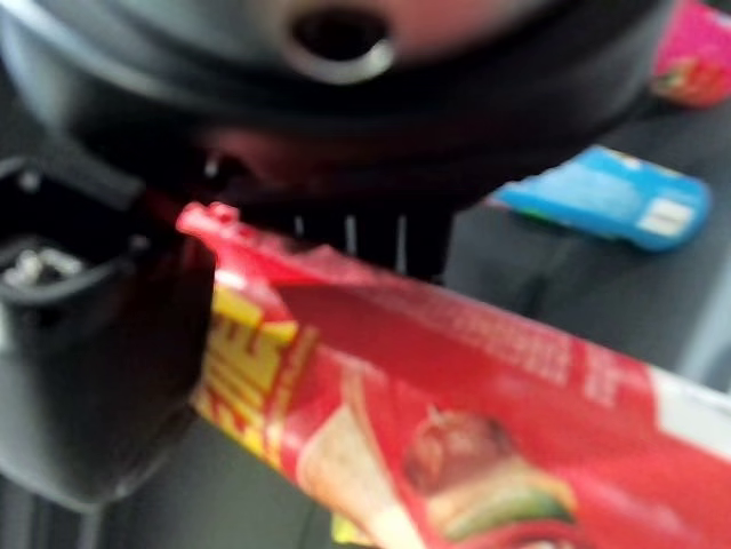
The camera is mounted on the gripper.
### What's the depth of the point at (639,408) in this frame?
2.5 inches

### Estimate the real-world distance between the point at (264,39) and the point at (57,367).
2.2 inches

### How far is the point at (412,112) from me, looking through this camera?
1.9 inches

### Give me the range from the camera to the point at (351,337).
3.0 inches

